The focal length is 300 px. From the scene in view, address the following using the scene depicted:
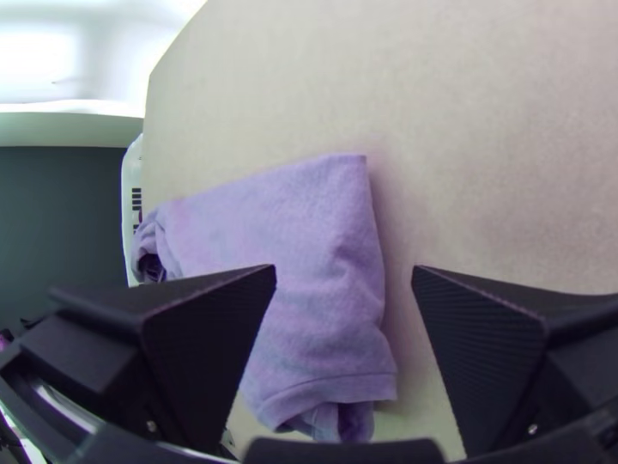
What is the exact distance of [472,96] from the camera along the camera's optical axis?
0.110 metres

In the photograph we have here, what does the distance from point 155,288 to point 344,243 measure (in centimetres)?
8.9

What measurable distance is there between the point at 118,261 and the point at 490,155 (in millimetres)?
1724

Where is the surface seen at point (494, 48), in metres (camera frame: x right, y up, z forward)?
(0.084, 0.083, 0.096)

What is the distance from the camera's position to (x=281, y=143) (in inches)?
8.27

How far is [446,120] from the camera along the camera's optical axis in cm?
12.2

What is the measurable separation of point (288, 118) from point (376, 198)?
94mm

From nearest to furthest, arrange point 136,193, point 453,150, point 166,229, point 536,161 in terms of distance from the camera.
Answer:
point 536,161, point 453,150, point 166,229, point 136,193

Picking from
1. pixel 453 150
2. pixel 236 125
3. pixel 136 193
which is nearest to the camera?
pixel 453 150

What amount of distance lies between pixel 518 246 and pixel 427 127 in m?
0.072

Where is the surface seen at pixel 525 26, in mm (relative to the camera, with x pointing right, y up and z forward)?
(97, 92, 82)

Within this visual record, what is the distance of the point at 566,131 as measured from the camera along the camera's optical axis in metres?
0.082

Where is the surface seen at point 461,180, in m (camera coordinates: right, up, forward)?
(0.070, 0.023, 0.122)

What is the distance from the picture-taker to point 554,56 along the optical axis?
77 mm

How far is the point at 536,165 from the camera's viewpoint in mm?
95

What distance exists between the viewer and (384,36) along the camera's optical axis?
138mm

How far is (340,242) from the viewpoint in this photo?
134 mm

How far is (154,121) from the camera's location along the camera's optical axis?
1.608 feet

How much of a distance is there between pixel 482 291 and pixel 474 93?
3.94 inches

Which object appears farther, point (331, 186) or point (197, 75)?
point (197, 75)

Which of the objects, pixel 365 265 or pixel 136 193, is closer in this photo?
pixel 365 265

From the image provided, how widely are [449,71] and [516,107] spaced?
0.126 feet

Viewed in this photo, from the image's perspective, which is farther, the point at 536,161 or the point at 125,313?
the point at 536,161
